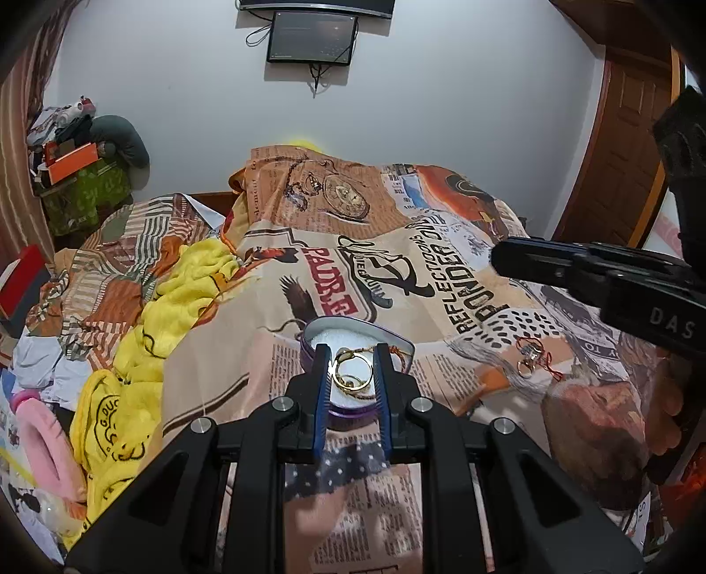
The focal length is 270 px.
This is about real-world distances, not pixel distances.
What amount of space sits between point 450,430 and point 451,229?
47.9 cm

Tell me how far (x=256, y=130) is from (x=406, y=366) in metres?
1.409

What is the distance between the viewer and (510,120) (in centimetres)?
129.1

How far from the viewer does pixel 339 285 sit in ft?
1.060

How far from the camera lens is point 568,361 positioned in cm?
22.2

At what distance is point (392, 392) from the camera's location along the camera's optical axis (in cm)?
8.7

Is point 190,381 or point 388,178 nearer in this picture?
point 190,381

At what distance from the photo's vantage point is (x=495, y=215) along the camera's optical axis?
2.297 ft

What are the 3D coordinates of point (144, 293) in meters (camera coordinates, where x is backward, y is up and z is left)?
(-0.514, -0.022, 0.510)

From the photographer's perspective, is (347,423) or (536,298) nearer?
(347,423)

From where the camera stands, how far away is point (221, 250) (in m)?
0.463

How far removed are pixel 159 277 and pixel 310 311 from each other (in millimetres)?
560

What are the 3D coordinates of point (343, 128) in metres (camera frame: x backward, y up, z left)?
(-1.268, 0.825, 0.054)

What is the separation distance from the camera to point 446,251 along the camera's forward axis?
43.2 cm

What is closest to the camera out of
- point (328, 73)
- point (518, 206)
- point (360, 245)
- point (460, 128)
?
point (360, 245)

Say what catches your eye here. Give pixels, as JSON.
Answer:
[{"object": "gold ring", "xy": [351, 375]}]

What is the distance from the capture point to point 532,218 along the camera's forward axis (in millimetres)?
1845

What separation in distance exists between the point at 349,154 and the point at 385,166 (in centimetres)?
60.0
